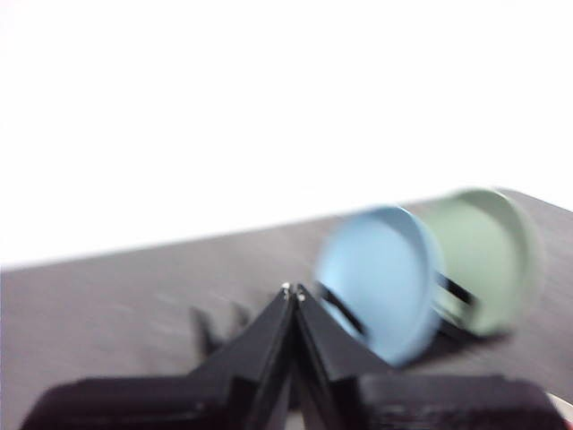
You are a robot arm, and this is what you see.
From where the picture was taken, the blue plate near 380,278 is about 51.1 centimetres away.
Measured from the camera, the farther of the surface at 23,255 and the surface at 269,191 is the surface at 269,191.
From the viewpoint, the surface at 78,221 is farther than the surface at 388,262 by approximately 24.8 centimetres.
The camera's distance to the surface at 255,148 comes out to 85.5 centimetres.
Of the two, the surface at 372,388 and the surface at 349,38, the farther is the surface at 349,38.
